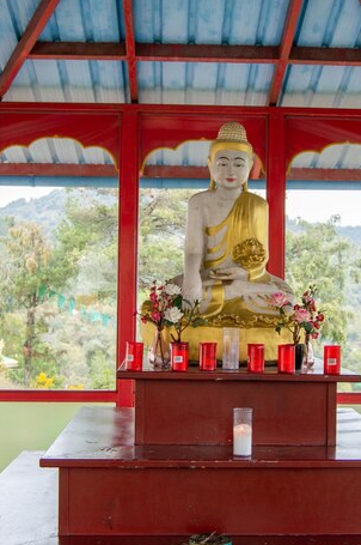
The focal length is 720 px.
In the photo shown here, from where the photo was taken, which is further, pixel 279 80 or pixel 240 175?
pixel 279 80

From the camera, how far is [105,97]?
5279 millimetres

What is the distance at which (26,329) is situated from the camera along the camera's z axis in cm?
525

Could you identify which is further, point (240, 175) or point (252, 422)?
point (240, 175)

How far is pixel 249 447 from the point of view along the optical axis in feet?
8.71

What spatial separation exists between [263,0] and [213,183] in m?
1.56

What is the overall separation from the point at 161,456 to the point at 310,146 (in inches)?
125

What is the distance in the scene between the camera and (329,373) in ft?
9.46

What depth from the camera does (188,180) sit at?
5.47m

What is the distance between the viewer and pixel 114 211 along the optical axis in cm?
526

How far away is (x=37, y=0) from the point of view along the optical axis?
4792 mm

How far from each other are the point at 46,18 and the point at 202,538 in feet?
11.2

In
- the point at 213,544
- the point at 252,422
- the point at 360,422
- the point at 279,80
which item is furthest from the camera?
the point at 279,80

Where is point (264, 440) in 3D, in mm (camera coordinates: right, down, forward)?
(341, 677, 2892)

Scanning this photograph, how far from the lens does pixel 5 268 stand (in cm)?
522

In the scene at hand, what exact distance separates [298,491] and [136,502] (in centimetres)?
60

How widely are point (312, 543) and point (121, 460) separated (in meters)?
0.75

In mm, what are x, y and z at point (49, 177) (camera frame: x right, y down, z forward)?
(-959, -691, 5388)

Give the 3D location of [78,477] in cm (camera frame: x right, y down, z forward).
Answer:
(-37, 75, 263)

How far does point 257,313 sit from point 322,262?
2081mm

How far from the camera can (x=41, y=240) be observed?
530cm

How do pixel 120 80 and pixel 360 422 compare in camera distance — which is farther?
pixel 120 80

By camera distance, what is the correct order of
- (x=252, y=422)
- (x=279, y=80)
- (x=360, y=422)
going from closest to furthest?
(x=252, y=422)
(x=360, y=422)
(x=279, y=80)
